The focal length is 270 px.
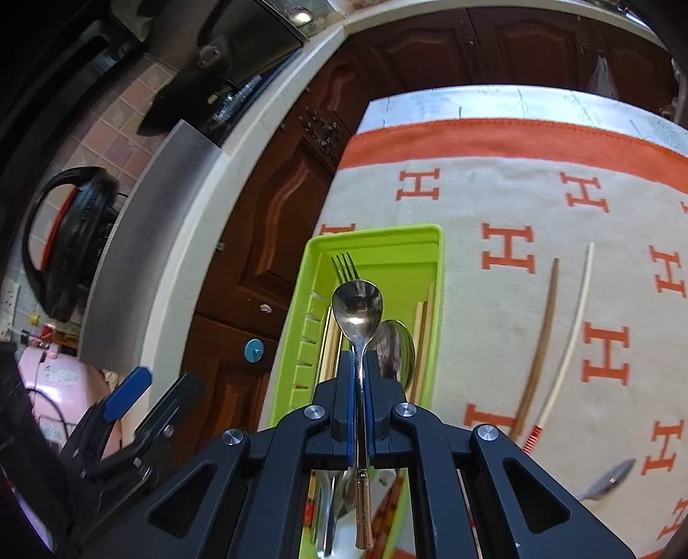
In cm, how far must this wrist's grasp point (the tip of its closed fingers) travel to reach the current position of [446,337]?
9.5

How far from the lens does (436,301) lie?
16.0cm

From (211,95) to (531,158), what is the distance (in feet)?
2.162

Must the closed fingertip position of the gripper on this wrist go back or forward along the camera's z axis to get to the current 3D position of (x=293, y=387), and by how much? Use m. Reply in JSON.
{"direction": "forward", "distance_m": 0.078}

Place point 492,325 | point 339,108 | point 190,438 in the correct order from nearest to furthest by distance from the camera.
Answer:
point 492,325, point 190,438, point 339,108

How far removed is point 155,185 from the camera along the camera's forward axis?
248 mm

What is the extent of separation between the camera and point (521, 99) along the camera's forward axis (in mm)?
231

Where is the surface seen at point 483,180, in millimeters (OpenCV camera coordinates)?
(125, -113, 220)

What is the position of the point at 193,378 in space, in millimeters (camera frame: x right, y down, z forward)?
(-93, 47, 126)

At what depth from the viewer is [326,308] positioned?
0.805 feet

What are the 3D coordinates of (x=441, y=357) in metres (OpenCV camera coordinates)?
(0.065, 0.047, 0.191)

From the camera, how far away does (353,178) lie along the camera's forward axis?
302mm

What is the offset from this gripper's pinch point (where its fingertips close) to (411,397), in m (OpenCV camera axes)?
(0.039, 0.038, 0.053)

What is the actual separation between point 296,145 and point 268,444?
1.567 feet

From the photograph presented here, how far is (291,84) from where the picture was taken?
1.148 ft

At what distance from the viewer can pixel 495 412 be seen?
158 mm

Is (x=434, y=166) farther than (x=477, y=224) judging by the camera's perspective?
Yes

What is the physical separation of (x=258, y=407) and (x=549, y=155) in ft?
1.736

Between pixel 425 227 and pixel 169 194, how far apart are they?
325 mm

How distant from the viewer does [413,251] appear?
0.210m

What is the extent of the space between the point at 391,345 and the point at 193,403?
0.133 meters

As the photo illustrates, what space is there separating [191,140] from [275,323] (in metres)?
0.322

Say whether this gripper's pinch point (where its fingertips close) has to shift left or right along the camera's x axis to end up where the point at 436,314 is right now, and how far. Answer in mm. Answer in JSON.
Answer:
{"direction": "right", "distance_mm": 48}

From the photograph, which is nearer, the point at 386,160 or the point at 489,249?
the point at 489,249

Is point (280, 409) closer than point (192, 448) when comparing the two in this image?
Yes

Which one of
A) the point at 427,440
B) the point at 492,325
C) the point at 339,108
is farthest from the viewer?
the point at 339,108

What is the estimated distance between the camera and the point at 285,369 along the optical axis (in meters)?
0.202
